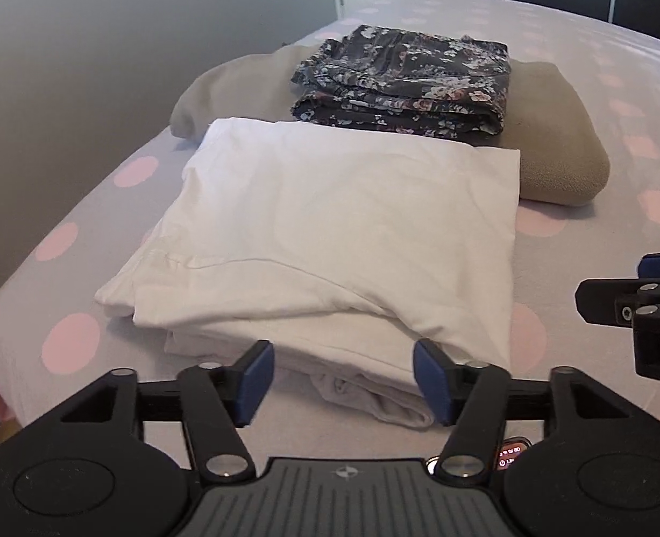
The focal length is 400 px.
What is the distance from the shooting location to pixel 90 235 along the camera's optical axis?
429 millimetres

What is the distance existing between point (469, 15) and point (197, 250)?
1048 millimetres

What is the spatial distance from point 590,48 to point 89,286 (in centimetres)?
116.0

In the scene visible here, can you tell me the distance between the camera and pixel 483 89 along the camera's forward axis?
1.142 feet

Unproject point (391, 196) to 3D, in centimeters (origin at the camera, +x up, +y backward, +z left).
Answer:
(6.2, -33.9, -5.3)

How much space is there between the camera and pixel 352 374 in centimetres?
25.8

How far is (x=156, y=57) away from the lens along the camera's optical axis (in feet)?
4.197

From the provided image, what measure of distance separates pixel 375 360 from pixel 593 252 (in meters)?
0.246

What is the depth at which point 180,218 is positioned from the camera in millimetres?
363

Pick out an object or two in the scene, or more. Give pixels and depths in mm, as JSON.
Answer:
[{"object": "folded white garment", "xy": [323, 238], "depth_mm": 309}, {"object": "folded dark floral garment", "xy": [409, 82], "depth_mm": 373}, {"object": "grey wall", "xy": [75, 55], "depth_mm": 980}]

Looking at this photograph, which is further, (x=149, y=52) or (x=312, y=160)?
(x=149, y=52)

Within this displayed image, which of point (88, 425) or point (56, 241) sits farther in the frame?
point (56, 241)

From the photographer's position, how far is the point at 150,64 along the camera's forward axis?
1274 millimetres

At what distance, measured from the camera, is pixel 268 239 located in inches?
12.48

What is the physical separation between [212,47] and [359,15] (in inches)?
32.90

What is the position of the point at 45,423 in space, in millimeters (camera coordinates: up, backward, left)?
(-32, -63, 59)

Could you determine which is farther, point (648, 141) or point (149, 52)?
point (149, 52)

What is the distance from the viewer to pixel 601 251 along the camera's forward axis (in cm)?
32.3
